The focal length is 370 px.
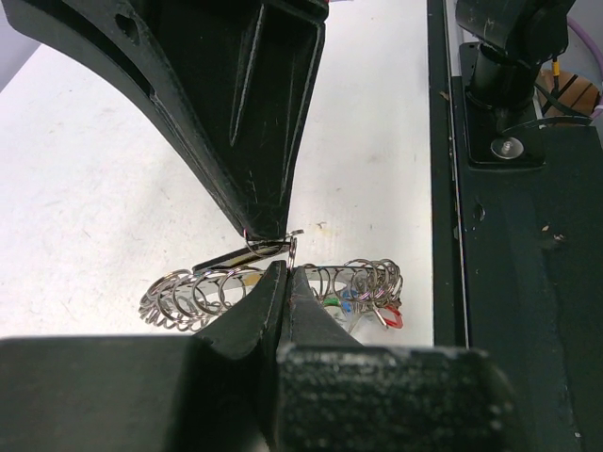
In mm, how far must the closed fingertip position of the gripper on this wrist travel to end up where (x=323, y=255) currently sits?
205

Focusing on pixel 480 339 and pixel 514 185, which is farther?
pixel 514 185

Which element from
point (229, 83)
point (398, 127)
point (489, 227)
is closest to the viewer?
point (229, 83)

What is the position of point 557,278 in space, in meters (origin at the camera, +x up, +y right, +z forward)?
(-0.039, 0.212, 0.301)

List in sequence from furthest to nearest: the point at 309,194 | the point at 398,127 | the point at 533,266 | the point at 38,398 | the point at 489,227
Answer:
the point at 398,127
the point at 309,194
the point at 489,227
the point at 533,266
the point at 38,398

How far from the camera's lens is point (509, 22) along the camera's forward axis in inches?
11.83

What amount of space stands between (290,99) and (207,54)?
29 mm

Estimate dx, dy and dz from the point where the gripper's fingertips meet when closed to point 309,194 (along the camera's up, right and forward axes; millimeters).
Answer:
(55, 15, 245)

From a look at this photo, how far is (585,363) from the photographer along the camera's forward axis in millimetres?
265

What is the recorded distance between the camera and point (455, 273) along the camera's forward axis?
0.323 meters

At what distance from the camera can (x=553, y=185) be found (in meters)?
0.345

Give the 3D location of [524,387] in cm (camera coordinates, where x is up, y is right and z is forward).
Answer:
(-11.4, 16.2, 26.5)

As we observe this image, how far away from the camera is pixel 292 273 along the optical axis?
0.133 metres

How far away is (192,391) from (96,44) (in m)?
0.122

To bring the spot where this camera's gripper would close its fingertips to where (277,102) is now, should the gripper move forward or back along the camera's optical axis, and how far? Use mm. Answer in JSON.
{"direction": "back", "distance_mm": 30}

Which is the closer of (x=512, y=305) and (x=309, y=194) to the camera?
(x=512, y=305)

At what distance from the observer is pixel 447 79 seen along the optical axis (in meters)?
0.450

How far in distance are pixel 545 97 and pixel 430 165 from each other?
15.4 cm

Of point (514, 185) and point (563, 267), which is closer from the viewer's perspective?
point (563, 267)

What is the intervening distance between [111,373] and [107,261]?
41.4cm

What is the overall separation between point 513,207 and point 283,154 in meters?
0.299

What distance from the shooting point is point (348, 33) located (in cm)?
53.3

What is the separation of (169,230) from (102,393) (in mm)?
396

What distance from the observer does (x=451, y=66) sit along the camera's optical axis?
0.461 metres

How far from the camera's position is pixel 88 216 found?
44.0cm

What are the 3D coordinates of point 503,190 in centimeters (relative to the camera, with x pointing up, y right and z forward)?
(3.8, 19.6, 35.3)

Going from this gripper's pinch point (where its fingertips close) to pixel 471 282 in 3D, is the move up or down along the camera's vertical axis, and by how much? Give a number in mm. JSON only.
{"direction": "down", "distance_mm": 27}
